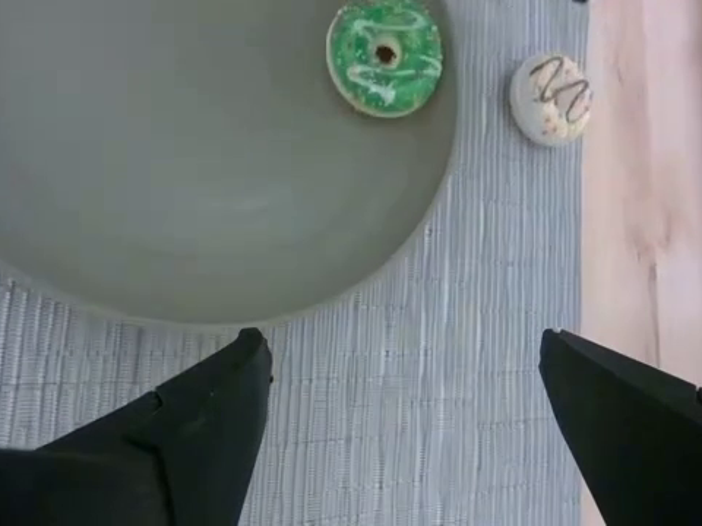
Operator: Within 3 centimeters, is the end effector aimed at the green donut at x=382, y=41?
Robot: no
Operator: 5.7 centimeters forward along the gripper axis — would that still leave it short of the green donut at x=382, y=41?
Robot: yes
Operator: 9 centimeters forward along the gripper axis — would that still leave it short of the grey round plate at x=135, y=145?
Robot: no
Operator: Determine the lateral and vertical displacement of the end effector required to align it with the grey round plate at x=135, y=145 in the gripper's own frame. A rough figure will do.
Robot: Shift 9 centimeters left and 4 centimeters up.
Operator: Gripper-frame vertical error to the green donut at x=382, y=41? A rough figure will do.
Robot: It's 7 centimeters up in the gripper's frame.
